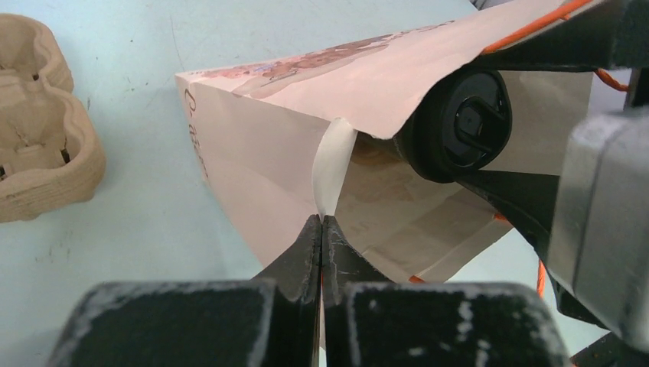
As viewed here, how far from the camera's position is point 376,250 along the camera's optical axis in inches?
8.61

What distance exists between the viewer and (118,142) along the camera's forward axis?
0.357m

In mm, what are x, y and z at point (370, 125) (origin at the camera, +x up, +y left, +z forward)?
(24, -17, 131)

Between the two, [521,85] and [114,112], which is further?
[114,112]

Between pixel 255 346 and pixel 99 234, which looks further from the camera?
pixel 99 234

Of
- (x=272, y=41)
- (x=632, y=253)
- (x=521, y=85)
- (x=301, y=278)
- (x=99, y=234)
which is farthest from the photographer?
(x=272, y=41)

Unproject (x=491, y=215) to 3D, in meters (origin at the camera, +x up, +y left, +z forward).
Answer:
(-0.021, -0.112, 0.221)

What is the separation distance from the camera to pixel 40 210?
0.259 meters

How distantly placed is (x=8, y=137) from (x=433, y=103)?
1.151 feet

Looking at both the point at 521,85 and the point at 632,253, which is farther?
the point at 521,85

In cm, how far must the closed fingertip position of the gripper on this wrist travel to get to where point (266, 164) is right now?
6.1

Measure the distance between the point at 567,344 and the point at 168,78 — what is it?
56.7 centimetres

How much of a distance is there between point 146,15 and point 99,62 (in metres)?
0.117

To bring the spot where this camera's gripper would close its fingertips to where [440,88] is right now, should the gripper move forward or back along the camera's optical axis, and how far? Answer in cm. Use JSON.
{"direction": "forward", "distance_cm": 3.9}

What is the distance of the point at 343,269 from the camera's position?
0.280 feet

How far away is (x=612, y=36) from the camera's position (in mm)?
95

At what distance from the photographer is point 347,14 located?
611 mm

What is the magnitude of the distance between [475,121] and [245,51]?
0.387 metres

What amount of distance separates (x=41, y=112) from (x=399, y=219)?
32.2cm

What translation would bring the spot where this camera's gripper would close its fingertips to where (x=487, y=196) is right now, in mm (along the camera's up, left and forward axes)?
(11, -93, 37)

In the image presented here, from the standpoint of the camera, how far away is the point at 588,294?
0.223ft

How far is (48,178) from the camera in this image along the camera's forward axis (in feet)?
0.795

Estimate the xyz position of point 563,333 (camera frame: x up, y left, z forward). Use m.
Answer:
(-0.166, -0.264, 0.362)

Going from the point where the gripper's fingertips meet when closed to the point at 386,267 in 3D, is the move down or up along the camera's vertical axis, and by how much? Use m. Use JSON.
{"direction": "down", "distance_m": 0.033}

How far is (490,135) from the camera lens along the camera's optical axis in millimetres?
216

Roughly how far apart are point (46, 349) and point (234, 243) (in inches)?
6.26

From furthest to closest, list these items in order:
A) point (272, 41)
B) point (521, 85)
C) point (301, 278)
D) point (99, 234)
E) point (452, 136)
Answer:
point (272, 41)
point (99, 234)
point (521, 85)
point (452, 136)
point (301, 278)
